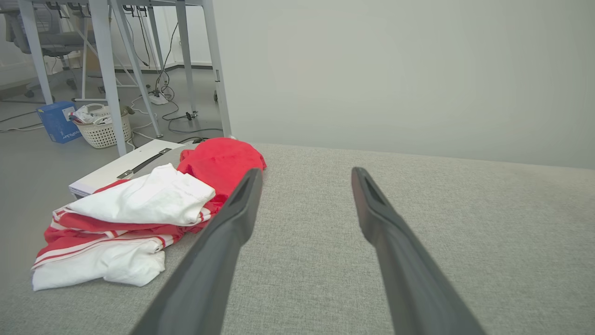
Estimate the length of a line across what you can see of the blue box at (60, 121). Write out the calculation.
Real span ≈ 20.9 cm
Endpoints: (54, 103), (68, 141)
Apparent span = √((68 − 54)² + (141 − 103)²) = 40 px
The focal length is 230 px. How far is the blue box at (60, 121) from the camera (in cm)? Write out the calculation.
Depth = focal length × real span ÷ apparent span = 230 × 20.9 ÷ 40 = 120.2 cm
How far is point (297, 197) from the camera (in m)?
0.319
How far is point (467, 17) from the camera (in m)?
0.478
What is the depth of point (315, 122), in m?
0.675
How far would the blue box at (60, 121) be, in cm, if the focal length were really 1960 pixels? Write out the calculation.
Depth = focal length × real span ÷ apparent span = 1960 × 20.9 ÷ 40 = 1024.1 cm
